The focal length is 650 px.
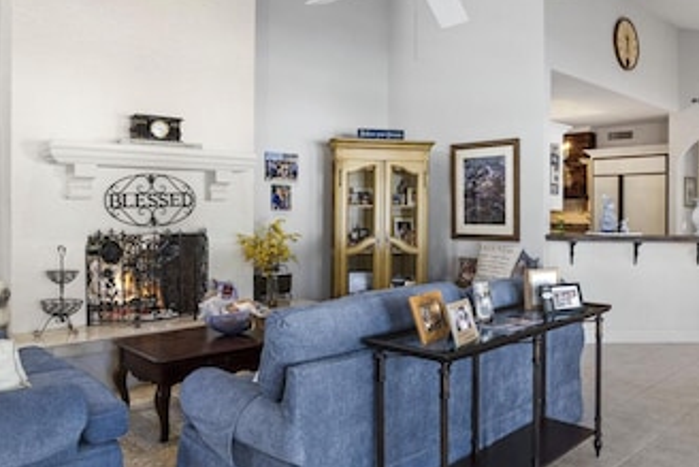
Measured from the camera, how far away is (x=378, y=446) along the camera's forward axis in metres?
2.50

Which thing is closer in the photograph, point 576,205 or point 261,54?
point 261,54

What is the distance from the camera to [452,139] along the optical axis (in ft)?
20.9

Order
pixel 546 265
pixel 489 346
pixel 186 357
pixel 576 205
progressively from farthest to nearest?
pixel 576 205
pixel 546 265
pixel 186 357
pixel 489 346

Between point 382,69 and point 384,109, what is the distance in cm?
44

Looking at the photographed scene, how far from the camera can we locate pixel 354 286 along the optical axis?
6.17 metres

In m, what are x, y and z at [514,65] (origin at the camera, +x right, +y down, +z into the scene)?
(1.55, -1.57, 5.81)

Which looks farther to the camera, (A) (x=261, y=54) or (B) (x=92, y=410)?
(A) (x=261, y=54)

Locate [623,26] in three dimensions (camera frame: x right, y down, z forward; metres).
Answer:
(3.05, -2.30, 6.76)

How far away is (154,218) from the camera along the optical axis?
206 inches

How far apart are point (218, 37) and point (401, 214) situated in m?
2.36

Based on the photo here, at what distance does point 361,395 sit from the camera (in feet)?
8.14

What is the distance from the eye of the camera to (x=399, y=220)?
6.47 m

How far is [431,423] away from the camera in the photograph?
2727 mm

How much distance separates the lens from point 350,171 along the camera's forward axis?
633 centimetres

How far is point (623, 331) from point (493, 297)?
3.25m

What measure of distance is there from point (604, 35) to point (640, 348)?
324 cm

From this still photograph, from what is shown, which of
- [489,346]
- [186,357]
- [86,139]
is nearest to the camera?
[489,346]

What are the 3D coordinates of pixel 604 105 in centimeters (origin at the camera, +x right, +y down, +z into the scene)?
(315, -158, 756)

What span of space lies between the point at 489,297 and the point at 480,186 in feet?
11.4

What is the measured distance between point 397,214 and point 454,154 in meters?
0.83

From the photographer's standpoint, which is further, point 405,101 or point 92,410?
point 405,101

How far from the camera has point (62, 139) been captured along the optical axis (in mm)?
4742
